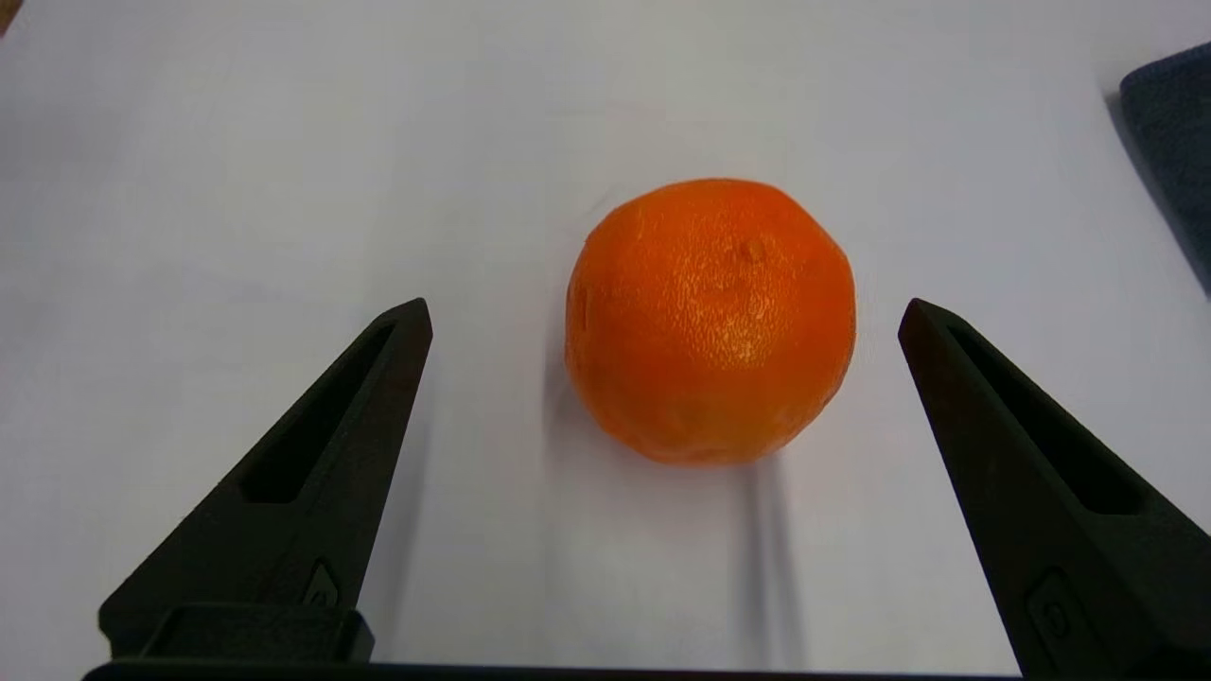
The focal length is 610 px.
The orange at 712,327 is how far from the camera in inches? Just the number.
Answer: 5
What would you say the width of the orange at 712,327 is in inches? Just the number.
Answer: 3
